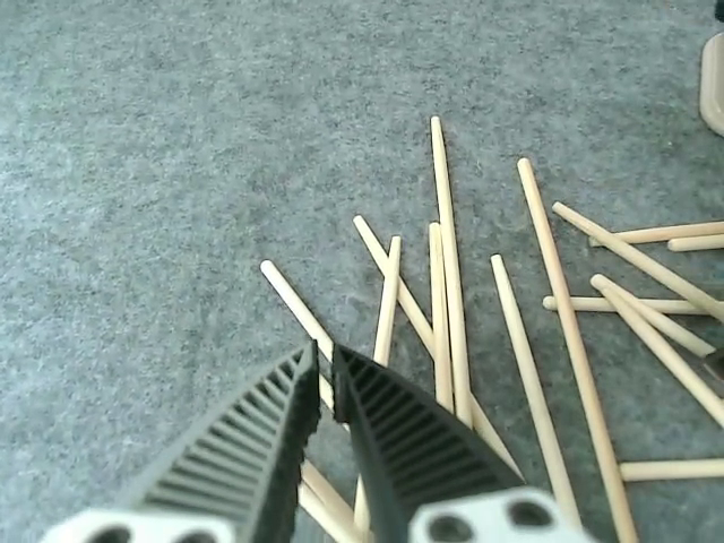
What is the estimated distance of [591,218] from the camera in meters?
0.224

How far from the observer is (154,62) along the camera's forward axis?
0.289 meters

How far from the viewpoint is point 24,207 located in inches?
9.76

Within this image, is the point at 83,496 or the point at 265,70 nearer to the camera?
the point at 83,496

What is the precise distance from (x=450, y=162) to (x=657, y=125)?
0.101 metres

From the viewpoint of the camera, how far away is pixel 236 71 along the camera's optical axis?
280mm

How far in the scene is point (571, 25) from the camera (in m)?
0.280

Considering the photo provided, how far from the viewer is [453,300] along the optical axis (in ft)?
0.679

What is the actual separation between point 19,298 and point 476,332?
198mm

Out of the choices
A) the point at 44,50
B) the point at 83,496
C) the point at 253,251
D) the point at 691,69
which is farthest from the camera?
the point at 44,50

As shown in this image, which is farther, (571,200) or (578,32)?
(578,32)

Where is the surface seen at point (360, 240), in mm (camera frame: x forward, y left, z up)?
(226, 0, 14)

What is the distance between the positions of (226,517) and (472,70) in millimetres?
252

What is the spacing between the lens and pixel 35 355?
21.2 centimetres

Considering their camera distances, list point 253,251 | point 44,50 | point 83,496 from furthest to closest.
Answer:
point 44,50
point 253,251
point 83,496

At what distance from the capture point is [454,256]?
21.6cm

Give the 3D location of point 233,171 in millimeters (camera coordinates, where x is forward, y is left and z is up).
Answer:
(248, 61, 49)

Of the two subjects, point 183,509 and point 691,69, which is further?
point 691,69

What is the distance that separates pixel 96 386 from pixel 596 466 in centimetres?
19.0

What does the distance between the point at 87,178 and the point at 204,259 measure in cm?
8.2

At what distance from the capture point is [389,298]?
209 millimetres

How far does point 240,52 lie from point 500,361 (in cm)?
21.8

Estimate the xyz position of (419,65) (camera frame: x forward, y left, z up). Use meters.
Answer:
(0.274, -0.032, 0.111)
